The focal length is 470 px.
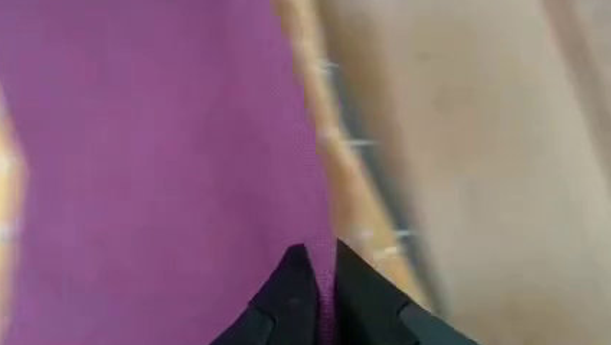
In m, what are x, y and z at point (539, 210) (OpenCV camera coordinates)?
(0.064, 0.010, 0.132)

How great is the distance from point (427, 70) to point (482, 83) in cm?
1.7

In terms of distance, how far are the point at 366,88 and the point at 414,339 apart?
0.110 m

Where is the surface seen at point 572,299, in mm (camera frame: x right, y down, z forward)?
(69, 33, 124)

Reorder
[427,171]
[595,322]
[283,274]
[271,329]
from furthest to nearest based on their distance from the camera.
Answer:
[427,171] > [595,322] > [283,274] > [271,329]

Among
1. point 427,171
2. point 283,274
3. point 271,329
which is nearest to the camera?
point 271,329

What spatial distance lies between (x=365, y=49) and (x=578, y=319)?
4.06 inches

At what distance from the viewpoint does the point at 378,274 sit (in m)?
0.090

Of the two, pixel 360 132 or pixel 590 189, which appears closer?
pixel 590 189

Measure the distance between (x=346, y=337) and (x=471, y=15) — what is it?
11.8cm

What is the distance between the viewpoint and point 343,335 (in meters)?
0.078

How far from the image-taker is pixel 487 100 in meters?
0.145

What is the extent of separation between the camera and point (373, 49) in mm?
164

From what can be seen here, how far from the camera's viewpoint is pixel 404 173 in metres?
0.149

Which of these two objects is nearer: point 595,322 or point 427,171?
point 595,322

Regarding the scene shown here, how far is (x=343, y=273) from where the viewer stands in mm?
90

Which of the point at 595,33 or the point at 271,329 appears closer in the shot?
the point at 271,329

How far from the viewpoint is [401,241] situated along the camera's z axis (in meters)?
0.144

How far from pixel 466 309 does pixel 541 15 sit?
3.54 inches

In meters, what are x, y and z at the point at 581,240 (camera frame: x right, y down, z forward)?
(0.072, 0.018, 0.126)

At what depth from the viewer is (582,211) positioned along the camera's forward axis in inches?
5.04

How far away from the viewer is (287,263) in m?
0.095
